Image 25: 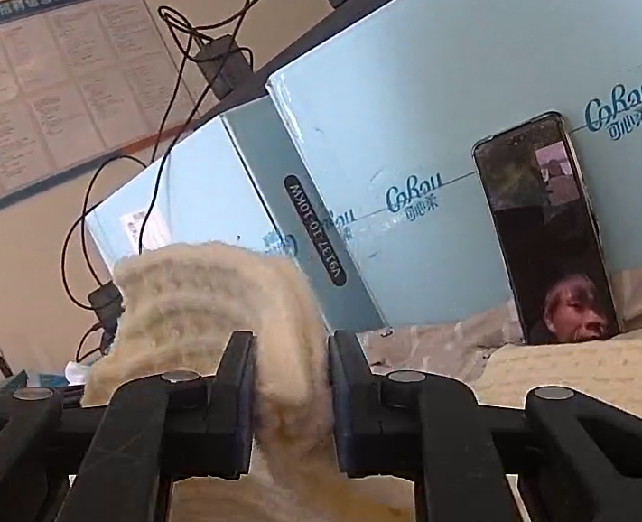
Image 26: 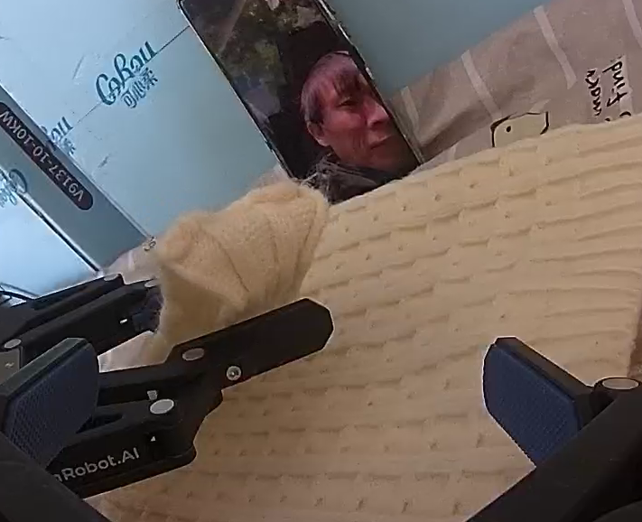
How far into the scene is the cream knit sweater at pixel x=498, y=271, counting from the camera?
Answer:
0.2 m.
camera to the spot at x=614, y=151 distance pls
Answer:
0.2 m.
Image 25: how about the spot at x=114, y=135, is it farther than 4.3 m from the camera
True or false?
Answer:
False.
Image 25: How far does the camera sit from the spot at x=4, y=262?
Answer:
2.2 m.
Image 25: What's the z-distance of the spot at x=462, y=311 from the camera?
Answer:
0.5 m.
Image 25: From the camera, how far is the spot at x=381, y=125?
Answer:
0.5 m.
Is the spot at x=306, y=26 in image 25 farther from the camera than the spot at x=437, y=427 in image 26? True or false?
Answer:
True.
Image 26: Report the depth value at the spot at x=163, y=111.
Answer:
0.4 m.
